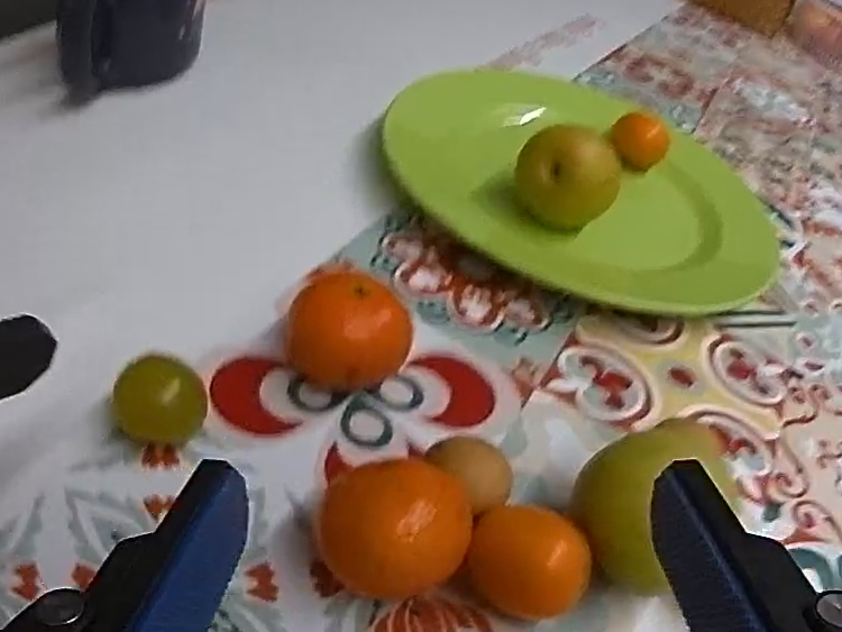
To crop this photo so the smooth green apple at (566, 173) stays in but the larger orange at (392, 528) is cut off, which side should I trim from, left or right? Answer: left
With only leftward moves allowed in the camera's view, which of the smooth green apple or the larger orange at (392, 528) should be moved to close the gap between them? Answer: the smooth green apple
First claim: the smooth green apple is nearer the camera than the larger orange at (392, 528). Second claim: the larger orange at (392, 528) is nearer the camera than the smooth green apple. Which is false, the second claim or the first claim? Answer: the first claim
In a camera frame with z pointing forward, is the z-offset from the larger orange at (392, 528) to the smooth green apple negative or positive? Answer: positive
